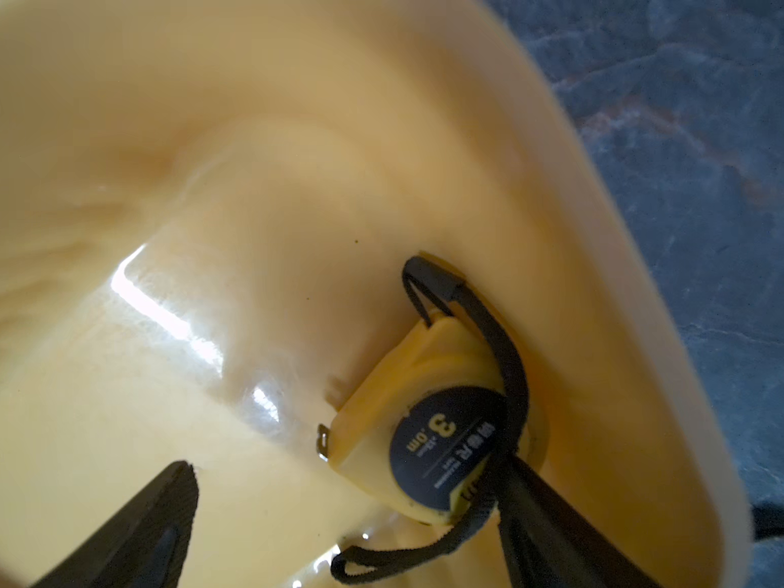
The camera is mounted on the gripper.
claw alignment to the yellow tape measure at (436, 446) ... right 0.026 meters / up 0.011 meters
